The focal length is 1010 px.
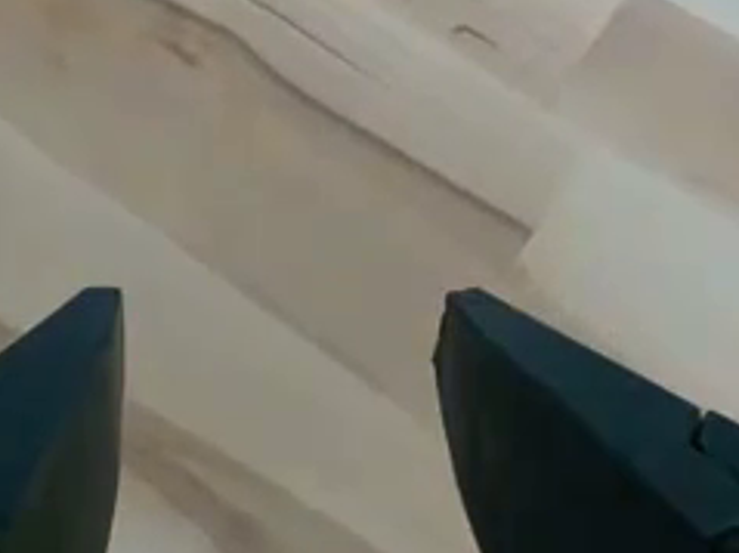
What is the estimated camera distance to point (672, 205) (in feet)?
0.898

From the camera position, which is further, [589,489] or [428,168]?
[428,168]

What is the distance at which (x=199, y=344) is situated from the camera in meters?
0.264

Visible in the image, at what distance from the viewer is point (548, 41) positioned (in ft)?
0.916

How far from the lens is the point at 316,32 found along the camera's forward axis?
10.91 inches

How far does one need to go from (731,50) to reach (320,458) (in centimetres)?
15.3

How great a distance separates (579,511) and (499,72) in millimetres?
208

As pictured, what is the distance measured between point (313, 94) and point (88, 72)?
2.53 inches

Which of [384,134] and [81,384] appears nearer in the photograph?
[81,384]

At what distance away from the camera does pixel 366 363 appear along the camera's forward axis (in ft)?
0.869

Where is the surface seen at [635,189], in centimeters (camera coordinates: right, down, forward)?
(6.8, -2.3, 27.4)

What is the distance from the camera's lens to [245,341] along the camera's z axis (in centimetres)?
26.4

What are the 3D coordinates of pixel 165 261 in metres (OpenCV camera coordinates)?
(-0.055, -0.004, 0.267)

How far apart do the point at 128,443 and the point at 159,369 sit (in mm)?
21

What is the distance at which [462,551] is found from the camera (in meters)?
0.259

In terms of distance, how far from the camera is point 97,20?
0.276m

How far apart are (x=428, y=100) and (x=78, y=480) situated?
0.209 meters

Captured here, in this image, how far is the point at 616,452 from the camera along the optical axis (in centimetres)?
7.7

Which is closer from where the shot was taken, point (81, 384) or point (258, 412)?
point (81, 384)

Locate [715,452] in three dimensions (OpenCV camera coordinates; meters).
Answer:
(0.024, 0.012, 0.076)

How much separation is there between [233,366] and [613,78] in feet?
0.416
